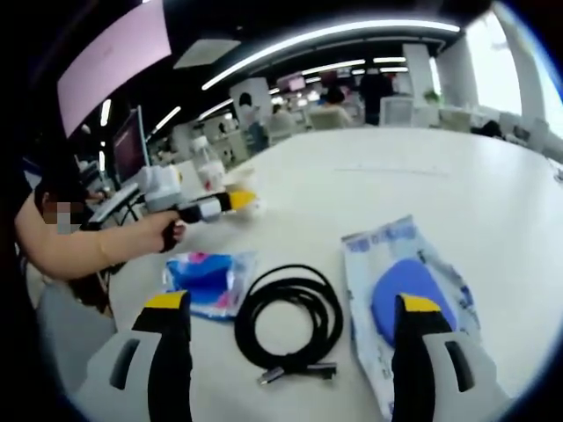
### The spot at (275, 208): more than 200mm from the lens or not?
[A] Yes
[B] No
A

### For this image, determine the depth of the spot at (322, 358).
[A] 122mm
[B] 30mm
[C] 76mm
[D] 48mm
A

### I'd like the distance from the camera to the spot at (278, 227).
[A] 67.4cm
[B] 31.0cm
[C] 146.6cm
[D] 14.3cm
B

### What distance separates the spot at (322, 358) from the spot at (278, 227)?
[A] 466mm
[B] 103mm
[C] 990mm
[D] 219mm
D

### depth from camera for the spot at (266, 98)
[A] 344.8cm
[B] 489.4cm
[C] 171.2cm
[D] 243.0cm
B

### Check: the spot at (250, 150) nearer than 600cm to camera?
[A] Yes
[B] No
A

